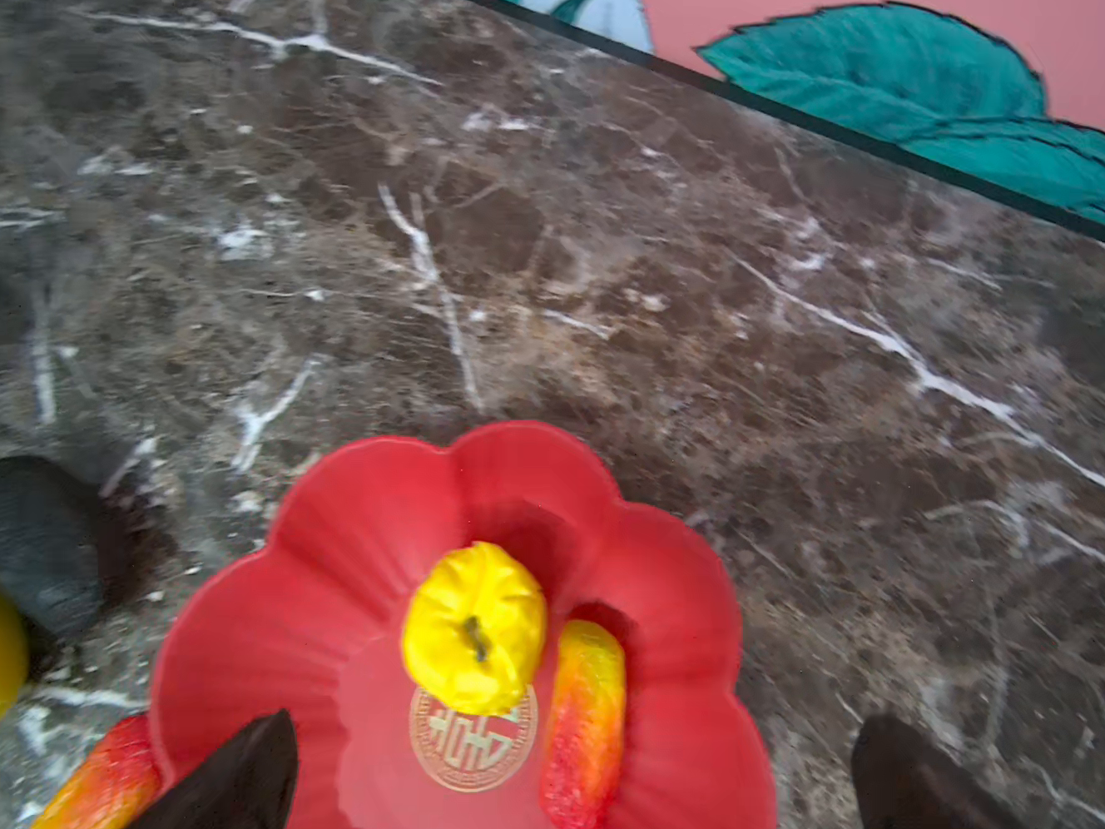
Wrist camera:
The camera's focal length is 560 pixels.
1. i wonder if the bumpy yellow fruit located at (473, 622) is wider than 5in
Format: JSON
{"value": false}
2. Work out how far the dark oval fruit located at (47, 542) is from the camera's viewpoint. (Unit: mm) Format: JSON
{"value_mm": 256}
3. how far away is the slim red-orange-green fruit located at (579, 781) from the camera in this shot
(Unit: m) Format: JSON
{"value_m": 0.232}
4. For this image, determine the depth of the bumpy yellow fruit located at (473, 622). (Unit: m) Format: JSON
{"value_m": 0.227}
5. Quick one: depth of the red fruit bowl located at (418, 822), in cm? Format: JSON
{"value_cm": 25.3}
